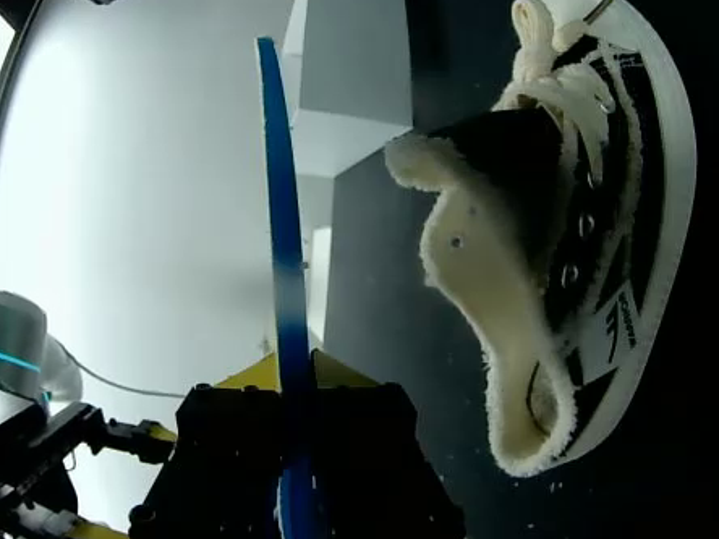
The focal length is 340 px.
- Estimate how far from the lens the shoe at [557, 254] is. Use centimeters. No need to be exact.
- I'd say 10 centimeters.
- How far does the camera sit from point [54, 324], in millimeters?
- Approximately 1162 millimeters.
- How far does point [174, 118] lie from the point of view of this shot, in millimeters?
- Looks like 1285 millimeters.
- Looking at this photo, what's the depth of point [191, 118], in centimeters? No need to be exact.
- It's about 131 centimeters away.
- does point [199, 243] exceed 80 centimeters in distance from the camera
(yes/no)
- Yes.
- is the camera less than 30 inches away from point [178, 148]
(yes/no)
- No.
